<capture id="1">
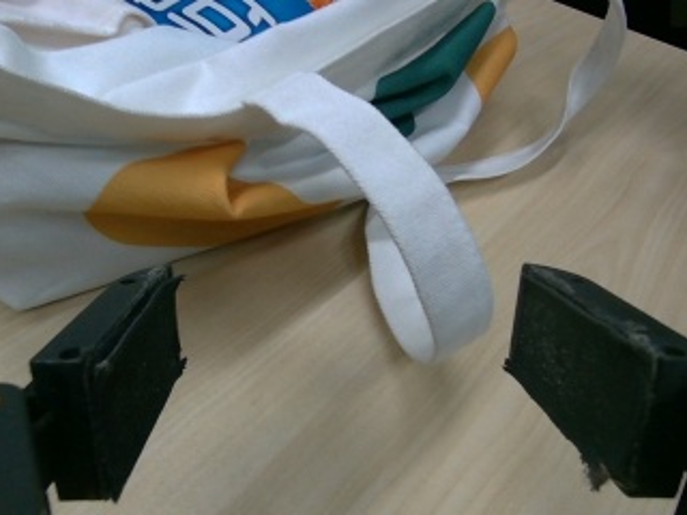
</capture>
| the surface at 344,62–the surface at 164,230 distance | 0.096 meters |
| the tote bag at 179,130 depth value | 0.137 meters |
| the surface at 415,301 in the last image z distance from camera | 0.201 meters |
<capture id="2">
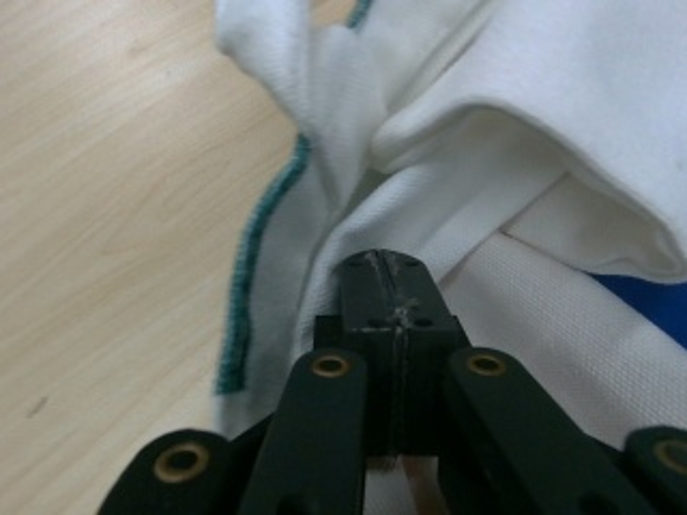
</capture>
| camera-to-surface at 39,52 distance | 0.232 meters |
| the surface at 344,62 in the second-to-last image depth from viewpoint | 0.181 meters |
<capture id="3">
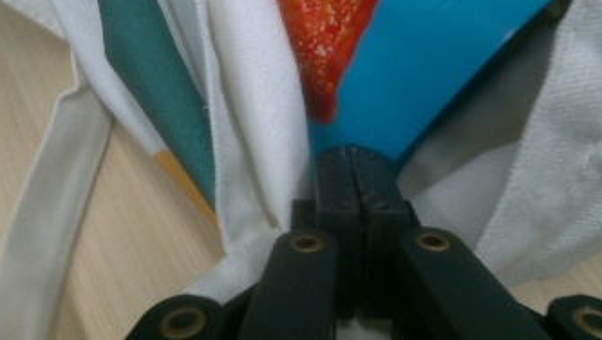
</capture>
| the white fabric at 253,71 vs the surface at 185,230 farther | the surface at 185,230 |
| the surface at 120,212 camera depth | 0.167 meters |
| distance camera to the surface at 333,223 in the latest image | 0.078 meters |
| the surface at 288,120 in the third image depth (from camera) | 0.088 meters |
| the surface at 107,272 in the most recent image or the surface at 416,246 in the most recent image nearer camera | the surface at 416,246 in the most recent image |
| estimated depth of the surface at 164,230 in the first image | 0.177 meters |
